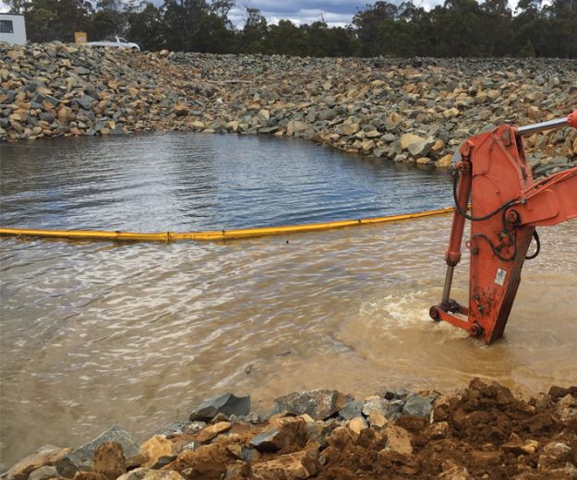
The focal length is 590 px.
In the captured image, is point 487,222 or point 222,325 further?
point 222,325

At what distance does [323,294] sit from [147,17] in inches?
2179

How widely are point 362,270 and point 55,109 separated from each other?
22.2 m

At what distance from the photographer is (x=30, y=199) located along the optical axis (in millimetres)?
12805

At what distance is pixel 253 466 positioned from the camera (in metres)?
3.31

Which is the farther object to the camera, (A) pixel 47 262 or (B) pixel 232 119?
(B) pixel 232 119

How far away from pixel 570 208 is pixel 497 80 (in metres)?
22.1

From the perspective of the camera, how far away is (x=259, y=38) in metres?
58.6

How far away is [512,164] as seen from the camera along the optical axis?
15.5 ft

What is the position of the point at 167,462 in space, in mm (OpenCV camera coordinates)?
(-753, 1383, 3693)

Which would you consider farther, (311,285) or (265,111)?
(265,111)

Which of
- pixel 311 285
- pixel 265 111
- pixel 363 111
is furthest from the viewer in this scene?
pixel 265 111

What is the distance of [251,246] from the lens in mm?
9180

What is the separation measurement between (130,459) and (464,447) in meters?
2.05

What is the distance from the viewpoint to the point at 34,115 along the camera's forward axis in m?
25.4

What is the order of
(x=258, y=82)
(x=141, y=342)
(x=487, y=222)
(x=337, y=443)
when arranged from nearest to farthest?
(x=337, y=443) → (x=487, y=222) → (x=141, y=342) → (x=258, y=82)

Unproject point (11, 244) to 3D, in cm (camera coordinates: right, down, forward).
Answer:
(-441, 7, 944)

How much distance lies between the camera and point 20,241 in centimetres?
957

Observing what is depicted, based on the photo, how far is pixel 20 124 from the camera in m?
24.5

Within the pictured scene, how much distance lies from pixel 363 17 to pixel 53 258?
2439 inches

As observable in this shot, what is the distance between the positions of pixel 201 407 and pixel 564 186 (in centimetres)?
317

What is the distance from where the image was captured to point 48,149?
21.0 meters

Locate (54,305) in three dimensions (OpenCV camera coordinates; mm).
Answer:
(-2736, 762, 6945)
